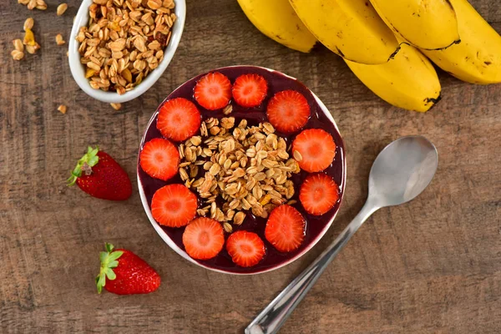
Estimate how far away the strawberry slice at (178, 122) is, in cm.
60.8
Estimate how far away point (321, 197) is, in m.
0.606
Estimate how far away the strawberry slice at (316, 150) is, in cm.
60.6
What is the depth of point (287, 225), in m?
0.605
